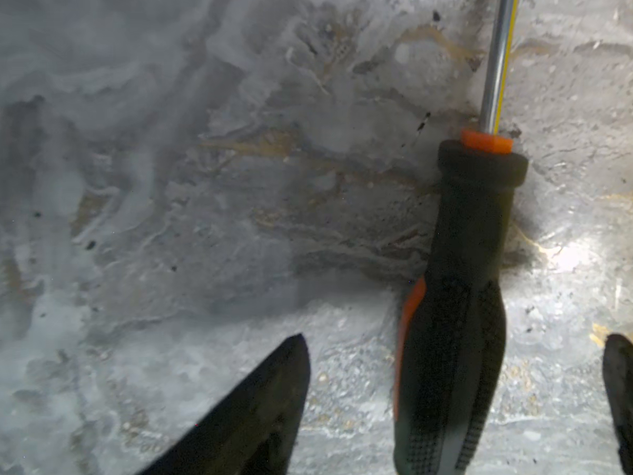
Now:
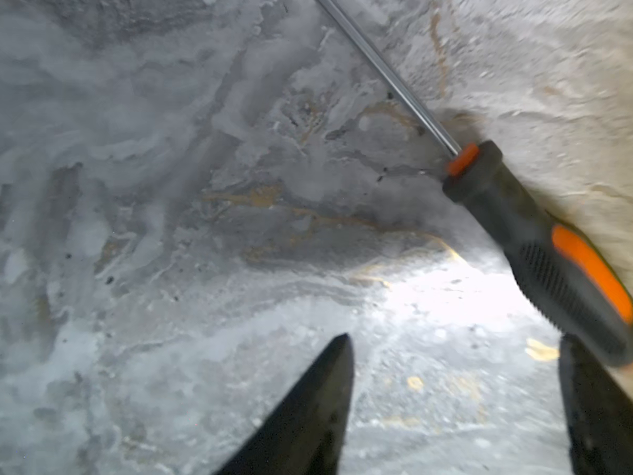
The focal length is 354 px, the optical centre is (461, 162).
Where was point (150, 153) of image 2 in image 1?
[130, 85]
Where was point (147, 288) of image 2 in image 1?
[137, 255]
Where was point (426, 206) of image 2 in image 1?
hidden
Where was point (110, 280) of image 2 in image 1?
[92, 245]
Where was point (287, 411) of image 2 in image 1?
on the gripper
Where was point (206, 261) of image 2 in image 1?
[208, 225]
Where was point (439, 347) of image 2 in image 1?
hidden
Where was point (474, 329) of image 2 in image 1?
[529, 311]
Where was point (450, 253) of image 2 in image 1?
hidden
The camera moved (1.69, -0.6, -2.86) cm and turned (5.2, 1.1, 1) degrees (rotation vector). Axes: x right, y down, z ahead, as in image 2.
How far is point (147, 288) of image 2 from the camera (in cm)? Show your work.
In image 1: (137, 255)
Lens distortion: small, but non-square pixels can throw off triangulation
Depth by eye ≈ 12.8 cm
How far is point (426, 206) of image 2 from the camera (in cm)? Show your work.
In image 1: hidden, so can't triangulate
Depth by eye ≈ 13.9 cm
